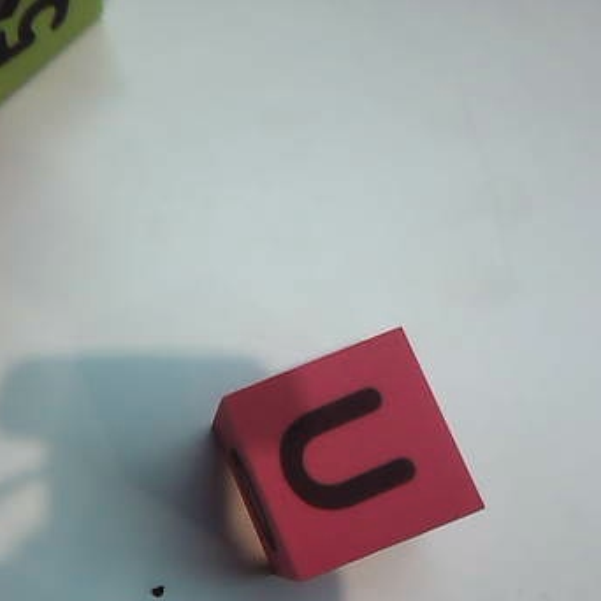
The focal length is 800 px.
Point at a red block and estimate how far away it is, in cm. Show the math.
Position in the image: (347, 464)
Edge pixels: (306, 364), (381, 546)
Span in pixels = √((381 - 306)² + (546 - 364)²) = 197 px
Physical span ≈ 4.8 cm
Distance = focal length × physical span / span in pixels = 800 × 4.8 / 197 = 19.5 cm
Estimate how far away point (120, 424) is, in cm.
24.7
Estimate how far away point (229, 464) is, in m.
0.245
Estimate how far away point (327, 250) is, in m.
0.259
